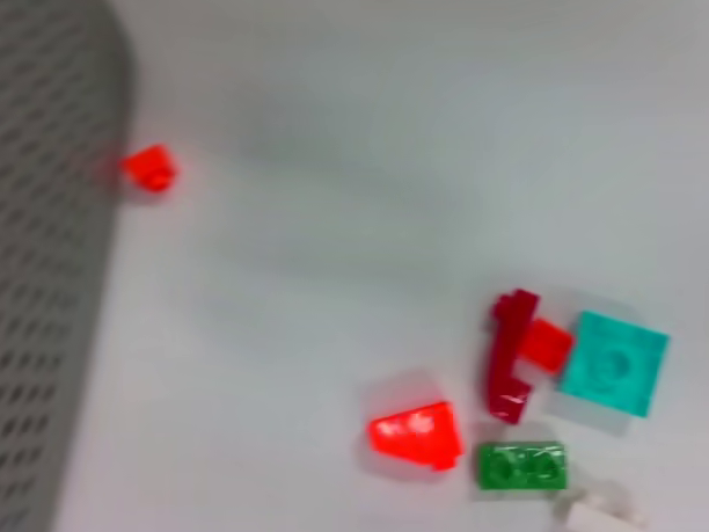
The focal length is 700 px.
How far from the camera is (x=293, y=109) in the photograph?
0.961 feet

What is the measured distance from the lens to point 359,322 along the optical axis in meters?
0.278

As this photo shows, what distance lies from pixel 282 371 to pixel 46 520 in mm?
99

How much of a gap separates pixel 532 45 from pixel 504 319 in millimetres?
114

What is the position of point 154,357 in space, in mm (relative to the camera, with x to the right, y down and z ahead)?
(-79, 36, 280)

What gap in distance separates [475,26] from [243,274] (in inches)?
5.49

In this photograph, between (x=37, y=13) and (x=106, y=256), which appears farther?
(x=106, y=256)

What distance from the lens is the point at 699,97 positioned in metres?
0.282

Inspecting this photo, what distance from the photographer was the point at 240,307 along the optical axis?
0.923 ft

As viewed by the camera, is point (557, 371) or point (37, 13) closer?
point (37, 13)

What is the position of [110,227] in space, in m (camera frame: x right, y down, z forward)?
(-0.096, -0.015, 0.280)

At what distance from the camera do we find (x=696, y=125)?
0.281m

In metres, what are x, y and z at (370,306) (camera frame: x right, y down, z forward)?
(0.006, 0.016, 0.278)

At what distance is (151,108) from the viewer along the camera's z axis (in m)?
0.297

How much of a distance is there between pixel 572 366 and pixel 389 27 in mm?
155

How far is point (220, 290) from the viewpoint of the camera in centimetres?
28.3

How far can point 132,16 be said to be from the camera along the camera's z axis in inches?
12.00

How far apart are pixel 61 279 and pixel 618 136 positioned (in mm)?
215

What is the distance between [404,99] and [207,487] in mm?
173

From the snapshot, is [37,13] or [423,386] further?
[423,386]

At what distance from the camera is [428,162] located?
286mm
